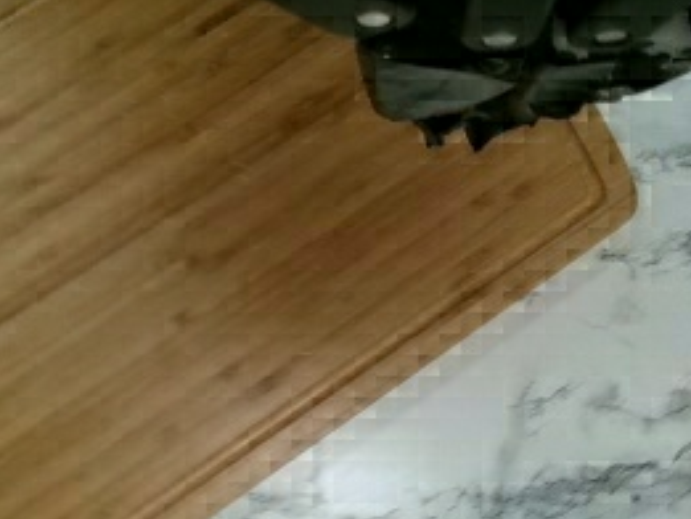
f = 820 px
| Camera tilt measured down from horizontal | 77 degrees |
